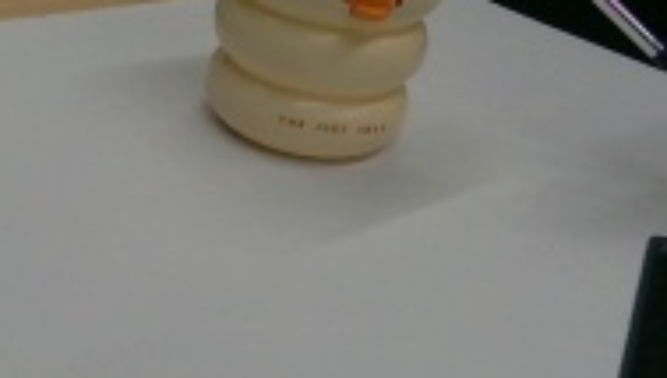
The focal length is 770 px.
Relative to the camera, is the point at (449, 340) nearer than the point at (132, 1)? yep
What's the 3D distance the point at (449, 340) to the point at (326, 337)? ~1.8 inches
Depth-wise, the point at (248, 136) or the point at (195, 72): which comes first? the point at (248, 136)
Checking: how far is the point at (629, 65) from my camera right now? ~24.1 inches
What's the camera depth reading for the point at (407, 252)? ~12.8 inches
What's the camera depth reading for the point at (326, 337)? ~10.4 inches
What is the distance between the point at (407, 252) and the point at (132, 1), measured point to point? ~13.8 inches
